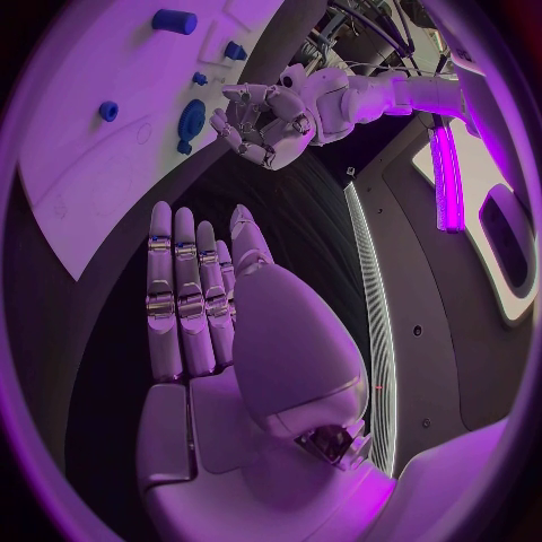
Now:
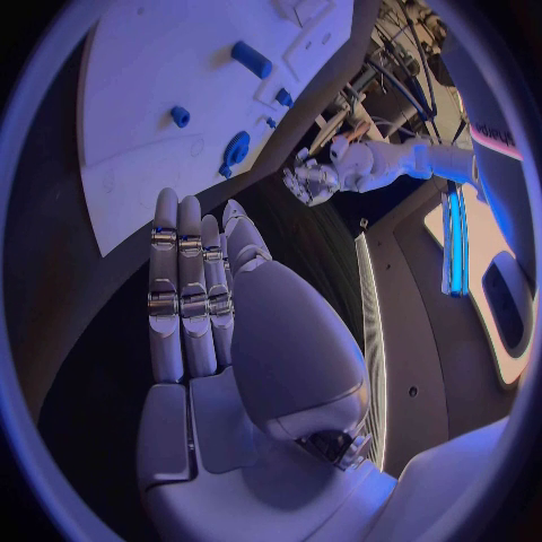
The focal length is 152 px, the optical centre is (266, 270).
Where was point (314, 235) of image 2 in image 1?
[300, 192]
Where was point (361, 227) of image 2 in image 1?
[349, 176]
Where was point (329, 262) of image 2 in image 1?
[319, 216]
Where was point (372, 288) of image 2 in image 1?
[366, 235]
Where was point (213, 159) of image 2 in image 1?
[168, 139]
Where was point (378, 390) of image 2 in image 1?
[384, 335]
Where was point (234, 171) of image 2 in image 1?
[194, 145]
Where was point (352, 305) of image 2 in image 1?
[348, 255]
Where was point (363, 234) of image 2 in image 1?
[351, 182]
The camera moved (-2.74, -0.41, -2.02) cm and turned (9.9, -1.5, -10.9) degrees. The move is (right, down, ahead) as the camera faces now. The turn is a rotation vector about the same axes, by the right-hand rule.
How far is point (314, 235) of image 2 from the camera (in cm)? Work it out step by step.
In image 1: (300, 192)
Lens distortion: too large to triangulate
Depth ≈ 139.6 cm
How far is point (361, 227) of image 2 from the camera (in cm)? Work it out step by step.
In image 1: (349, 176)
Lens distortion: too large to triangulate
Depth ≈ 261.5 cm
